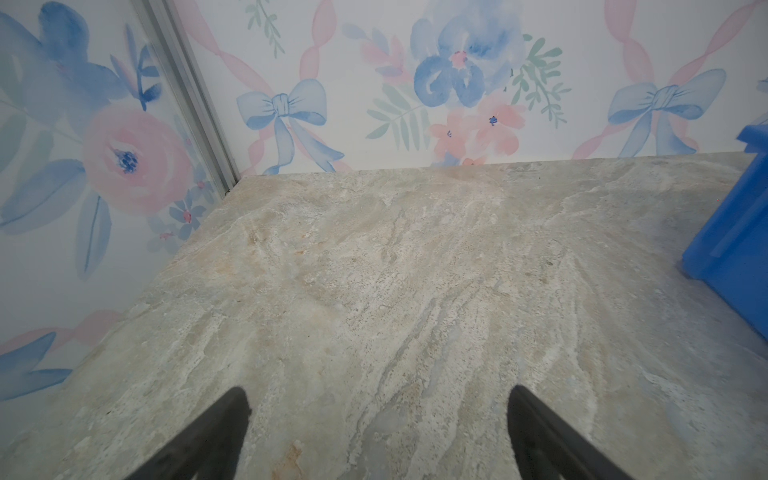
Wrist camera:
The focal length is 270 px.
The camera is 19 cm above the tabletop.
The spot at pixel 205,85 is 13 cm above the tabletop.
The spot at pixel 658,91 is 8 cm above the tabletop.
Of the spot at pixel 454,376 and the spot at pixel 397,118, the spot at pixel 397,118 is higher.
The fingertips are 9 cm off the tabletop.
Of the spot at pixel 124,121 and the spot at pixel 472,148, the spot at pixel 124,121 is higher.
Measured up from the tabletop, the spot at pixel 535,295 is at 0 cm.
